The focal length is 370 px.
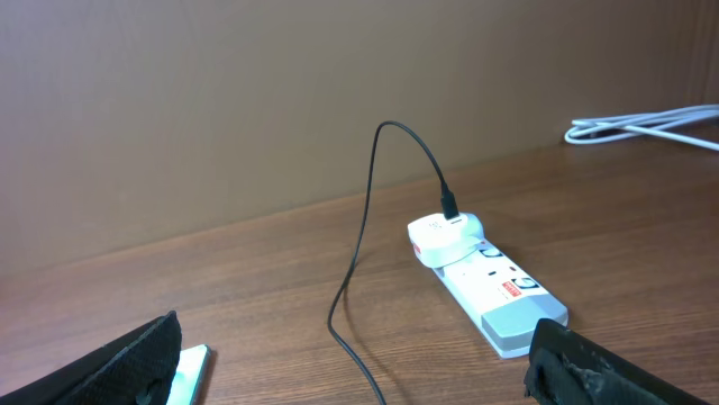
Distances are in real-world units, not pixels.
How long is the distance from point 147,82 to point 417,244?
1.631ft

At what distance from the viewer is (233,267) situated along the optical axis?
1.729ft

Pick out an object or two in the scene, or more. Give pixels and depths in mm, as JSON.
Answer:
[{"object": "strip", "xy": [501, 294], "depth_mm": 309}, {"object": "adapter", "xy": [446, 239], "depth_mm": 353}]

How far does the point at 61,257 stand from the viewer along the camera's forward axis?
710 millimetres

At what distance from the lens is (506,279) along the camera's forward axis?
324mm

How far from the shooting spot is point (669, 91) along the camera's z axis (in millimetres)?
577

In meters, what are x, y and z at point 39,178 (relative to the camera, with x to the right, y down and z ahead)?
(-0.560, -0.041, 0.638)

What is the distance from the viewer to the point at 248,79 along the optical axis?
570 mm

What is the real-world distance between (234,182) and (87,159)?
254mm

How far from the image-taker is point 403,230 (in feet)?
1.623

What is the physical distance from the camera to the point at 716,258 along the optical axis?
31.5cm

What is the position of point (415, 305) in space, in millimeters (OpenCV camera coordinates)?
(59, 103, 361)

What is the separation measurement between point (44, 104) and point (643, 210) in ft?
2.815

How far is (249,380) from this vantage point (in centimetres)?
33.0

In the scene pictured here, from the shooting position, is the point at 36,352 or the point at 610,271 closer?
the point at 610,271

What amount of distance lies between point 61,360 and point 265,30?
50.8 centimetres

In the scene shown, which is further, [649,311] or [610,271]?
[610,271]

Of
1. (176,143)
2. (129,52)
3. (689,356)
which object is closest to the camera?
(689,356)
